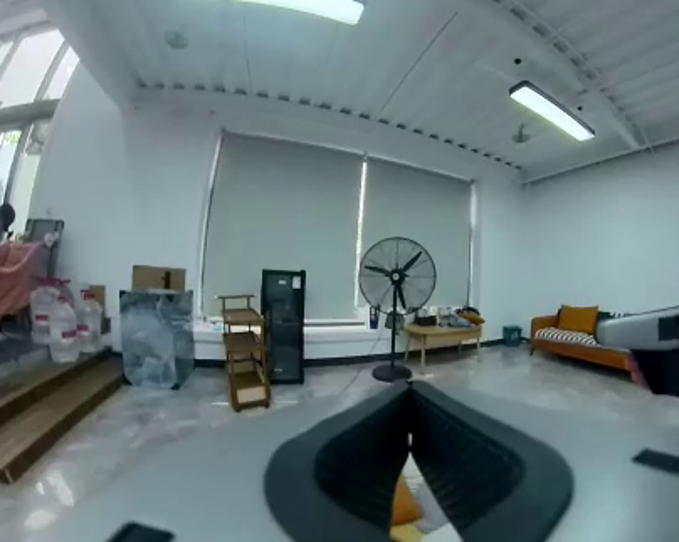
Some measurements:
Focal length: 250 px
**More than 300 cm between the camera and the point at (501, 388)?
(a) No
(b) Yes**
a

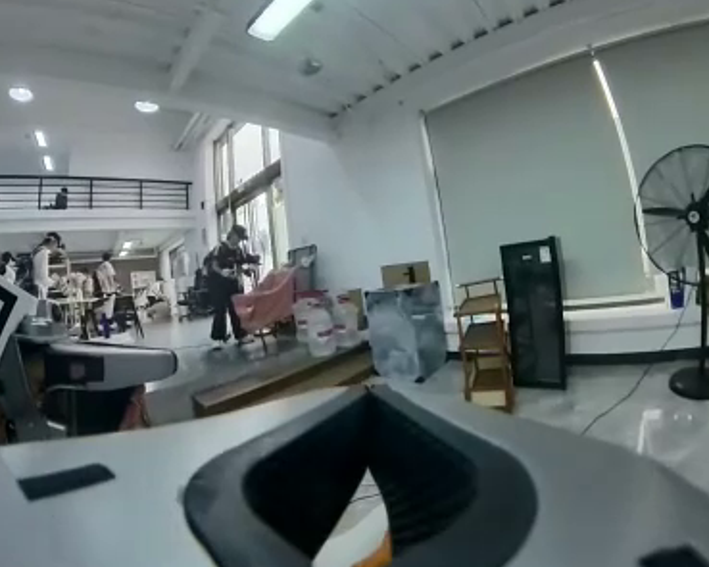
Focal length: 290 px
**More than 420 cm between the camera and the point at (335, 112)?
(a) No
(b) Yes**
a

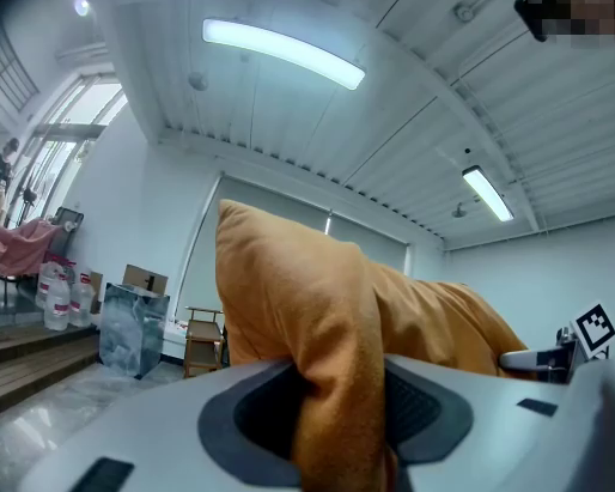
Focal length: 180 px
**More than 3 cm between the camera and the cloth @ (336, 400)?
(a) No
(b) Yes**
b

